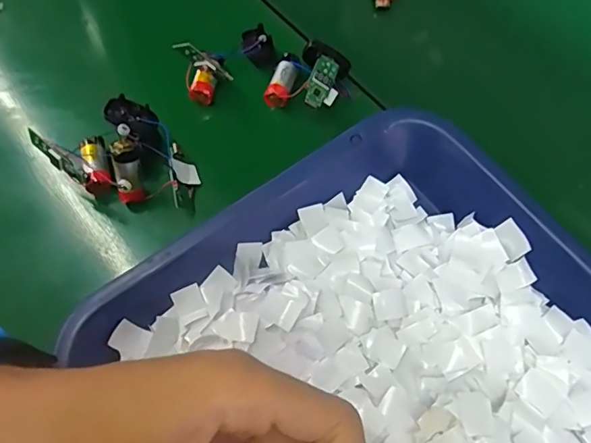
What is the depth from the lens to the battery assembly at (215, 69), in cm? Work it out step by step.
Opposite edges: (185, 76), (276, 53)
Physical size across the line of sight ≈ 6.2 cm
Size in pixels = √((276 − 185)² + (76 − 53)²) = 94 px
Focal length ≈ 510 px
Depth = focal length × physical size / size in pixels = 510 × 6.2 / 94 = 33.6 cm
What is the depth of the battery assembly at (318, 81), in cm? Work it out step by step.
Opposite edges: (272, 74), (347, 74)
Physical size across the line of sight ≈ 4.9 cm
Size in pixels = 347 − 272 = 75 px
Depth = focal length × physical size / size in pixels = 510 × 4.9 / 75 = 33.3 cm
